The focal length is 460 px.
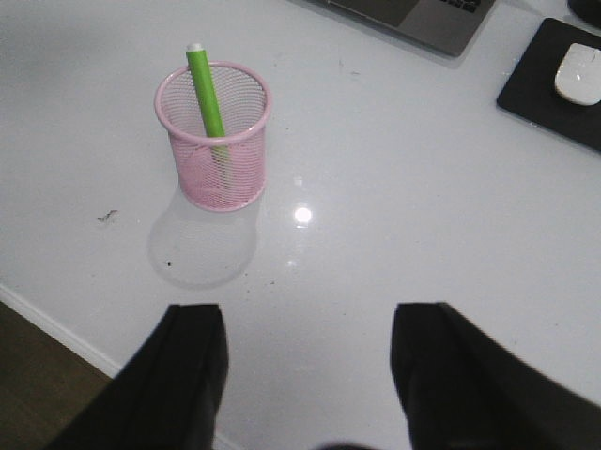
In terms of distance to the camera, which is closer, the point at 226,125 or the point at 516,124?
the point at 226,125

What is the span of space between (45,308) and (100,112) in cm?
21.0

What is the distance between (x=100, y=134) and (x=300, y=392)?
1.025 feet

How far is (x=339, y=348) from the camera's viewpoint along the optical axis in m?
0.362

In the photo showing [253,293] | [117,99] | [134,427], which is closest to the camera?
[134,427]

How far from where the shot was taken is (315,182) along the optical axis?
0.447 metres

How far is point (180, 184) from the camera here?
41.8 centimetres

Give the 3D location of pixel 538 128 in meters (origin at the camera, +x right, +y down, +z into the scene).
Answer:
(0.260, -0.092, 0.503)

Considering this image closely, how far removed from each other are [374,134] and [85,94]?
30.6 centimetres

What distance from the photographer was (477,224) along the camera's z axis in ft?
1.417

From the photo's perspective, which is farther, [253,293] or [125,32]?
[125,32]

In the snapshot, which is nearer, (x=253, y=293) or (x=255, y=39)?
(x=253, y=293)

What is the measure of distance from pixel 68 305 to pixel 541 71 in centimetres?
55.7

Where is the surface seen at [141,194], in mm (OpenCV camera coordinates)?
(-144, -18, 427)

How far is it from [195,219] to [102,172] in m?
0.104

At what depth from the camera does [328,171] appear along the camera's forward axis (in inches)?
17.92

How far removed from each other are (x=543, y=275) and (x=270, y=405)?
0.259 meters

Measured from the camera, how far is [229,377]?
0.345 metres

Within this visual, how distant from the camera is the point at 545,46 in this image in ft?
1.896

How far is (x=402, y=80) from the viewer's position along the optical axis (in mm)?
532

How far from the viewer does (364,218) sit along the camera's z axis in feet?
1.403

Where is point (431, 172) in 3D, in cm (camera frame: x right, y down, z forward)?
(13.3, -4.1, 46.2)

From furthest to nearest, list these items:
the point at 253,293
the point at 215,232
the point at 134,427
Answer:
1. the point at 215,232
2. the point at 253,293
3. the point at 134,427
